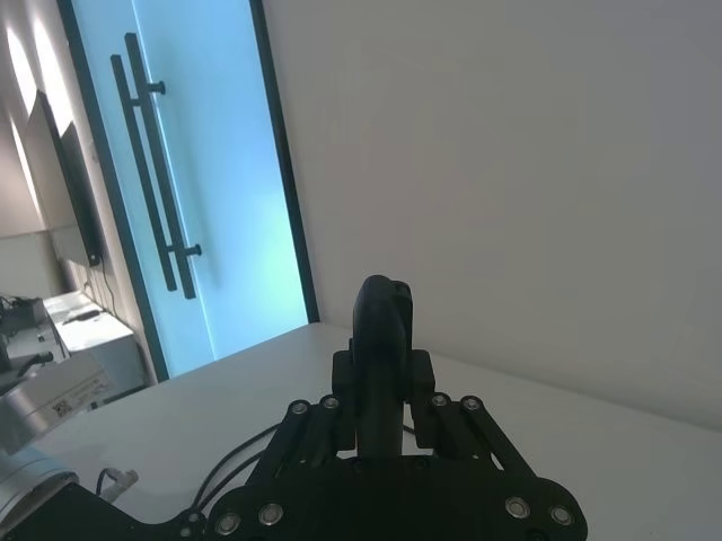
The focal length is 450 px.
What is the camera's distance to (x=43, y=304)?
300.4 centimetres

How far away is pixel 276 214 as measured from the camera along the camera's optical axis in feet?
3.16

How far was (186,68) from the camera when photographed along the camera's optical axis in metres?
1.15

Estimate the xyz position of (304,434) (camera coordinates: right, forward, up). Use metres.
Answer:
(-0.018, 0.139, -0.052)

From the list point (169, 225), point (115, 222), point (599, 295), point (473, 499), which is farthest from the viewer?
point (115, 222)

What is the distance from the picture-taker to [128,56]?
4.491 ft

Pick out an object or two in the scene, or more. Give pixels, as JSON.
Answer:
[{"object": "blue-lit glass door", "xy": [216, 224]}]

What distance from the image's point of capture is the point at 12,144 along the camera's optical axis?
12.042 feet

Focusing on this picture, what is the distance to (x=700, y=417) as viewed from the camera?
40.3 centimetres

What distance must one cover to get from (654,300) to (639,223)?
0.239 ft

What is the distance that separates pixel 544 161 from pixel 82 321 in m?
2.88

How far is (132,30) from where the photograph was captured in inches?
54.30

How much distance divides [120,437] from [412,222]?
0.46m

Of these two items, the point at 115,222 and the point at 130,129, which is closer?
the point at 130,129

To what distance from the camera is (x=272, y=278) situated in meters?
1.06

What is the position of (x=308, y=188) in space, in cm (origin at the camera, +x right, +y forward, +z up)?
(-9.3, 78.7, 14.3)

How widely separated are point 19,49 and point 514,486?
11.749 ft

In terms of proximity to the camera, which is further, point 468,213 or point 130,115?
point 130,115
